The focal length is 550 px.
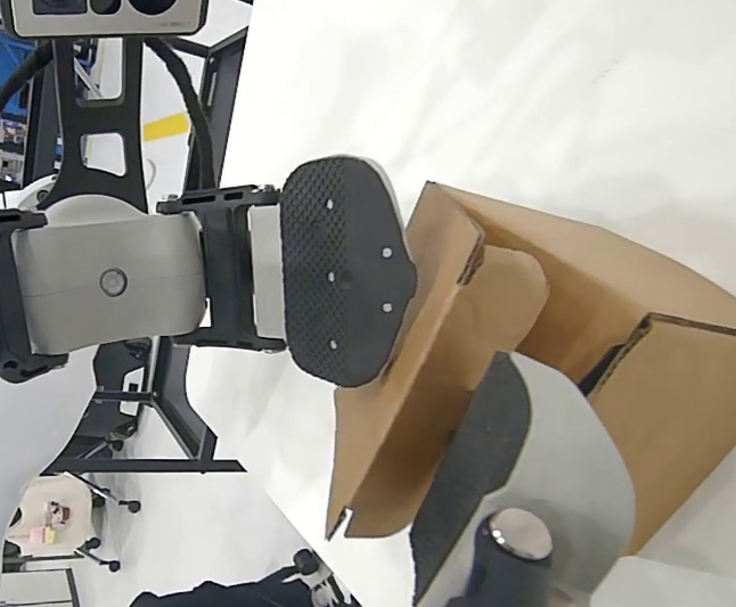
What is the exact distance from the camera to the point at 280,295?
16.5cm

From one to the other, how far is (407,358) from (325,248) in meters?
0.04

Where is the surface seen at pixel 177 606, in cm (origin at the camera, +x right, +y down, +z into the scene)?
(-31.1, 51.4, 84.9)

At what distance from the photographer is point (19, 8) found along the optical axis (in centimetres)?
15.0

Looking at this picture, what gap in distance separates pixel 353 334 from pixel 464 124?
0.578 feet

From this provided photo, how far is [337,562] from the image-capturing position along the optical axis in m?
0.32

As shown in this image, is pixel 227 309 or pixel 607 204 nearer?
pixel 227 309

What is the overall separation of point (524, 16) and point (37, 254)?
23.7 cm

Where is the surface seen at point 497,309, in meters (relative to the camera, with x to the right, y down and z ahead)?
(0.030, 0.003, 0.144)

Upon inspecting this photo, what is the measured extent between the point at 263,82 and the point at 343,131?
134mm

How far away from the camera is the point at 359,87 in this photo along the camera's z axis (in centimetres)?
35.9

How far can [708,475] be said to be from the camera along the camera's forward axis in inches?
7.58

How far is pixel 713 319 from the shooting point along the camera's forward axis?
16.4cm

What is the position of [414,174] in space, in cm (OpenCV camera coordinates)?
(2.3, -6.7, 31.3)

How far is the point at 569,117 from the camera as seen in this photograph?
24.8cm

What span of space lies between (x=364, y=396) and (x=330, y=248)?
0.159 ft

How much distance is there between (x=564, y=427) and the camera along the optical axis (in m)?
0.09

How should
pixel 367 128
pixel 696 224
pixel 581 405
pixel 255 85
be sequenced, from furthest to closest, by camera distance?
1. pixel 255 85
2. pixel 367 128
3. pixel 696 224
4. pixel 581 405

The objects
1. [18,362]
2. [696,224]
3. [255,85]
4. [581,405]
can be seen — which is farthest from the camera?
[255,85]

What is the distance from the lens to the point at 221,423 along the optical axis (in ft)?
1.46

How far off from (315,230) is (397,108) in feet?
0.66

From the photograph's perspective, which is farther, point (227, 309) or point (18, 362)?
point (227, 309)

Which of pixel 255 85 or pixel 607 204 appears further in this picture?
pixel 255 85
